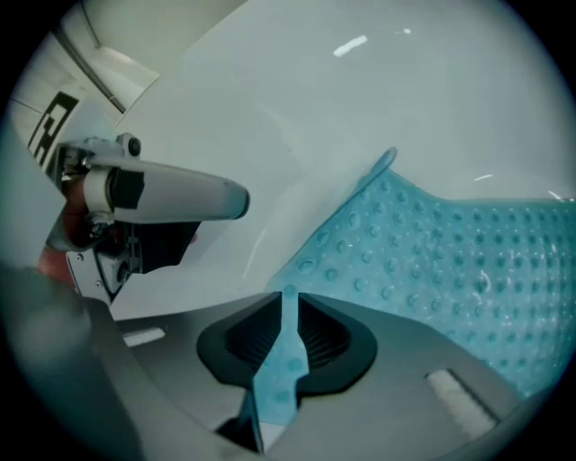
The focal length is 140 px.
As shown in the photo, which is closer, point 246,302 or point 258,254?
point 246,302

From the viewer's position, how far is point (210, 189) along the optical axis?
0.066m

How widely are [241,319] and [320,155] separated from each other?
0.218 metres

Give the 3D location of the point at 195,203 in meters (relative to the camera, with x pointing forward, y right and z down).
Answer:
(0.061, -0.049, -0.013)

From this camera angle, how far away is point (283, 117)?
18.1 centimetres

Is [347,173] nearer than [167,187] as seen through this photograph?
No

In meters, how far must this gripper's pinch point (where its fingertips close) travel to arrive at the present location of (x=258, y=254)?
0.100

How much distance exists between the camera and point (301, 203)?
194 mm

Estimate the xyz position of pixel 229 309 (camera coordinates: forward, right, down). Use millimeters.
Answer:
(72, -37, 50)

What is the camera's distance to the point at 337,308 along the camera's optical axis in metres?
0.078

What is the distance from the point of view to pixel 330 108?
0.172 meters

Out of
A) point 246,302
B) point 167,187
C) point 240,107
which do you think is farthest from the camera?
point 240,107

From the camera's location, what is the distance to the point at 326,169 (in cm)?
19.1

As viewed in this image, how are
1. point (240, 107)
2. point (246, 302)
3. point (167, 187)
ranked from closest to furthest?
point (167, 187) < point (246, 302) < point (240, 107)

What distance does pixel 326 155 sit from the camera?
19.2 cm

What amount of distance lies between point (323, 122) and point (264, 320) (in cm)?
26.4

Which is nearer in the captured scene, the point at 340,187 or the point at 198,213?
the point at 198,213

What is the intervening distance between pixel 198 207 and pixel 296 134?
19.6 cm

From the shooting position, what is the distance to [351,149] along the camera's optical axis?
0.627 ft

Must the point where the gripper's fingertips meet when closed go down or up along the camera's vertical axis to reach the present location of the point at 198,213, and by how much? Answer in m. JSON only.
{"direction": "up", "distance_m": 0.060}

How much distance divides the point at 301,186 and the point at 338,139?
104 mm

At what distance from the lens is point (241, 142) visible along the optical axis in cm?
19.0

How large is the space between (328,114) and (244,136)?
141 millimetres

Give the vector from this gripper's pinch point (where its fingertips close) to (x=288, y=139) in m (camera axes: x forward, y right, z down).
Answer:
(0.085, 0.003, -0.192)

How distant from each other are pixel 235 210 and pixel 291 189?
12.7 centimetres

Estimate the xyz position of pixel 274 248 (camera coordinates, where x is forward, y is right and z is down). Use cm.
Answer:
(19.8, -2.4, 3.0)

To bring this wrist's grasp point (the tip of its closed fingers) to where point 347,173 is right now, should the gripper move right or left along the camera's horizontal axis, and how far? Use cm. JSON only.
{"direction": "right", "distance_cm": 9.4}
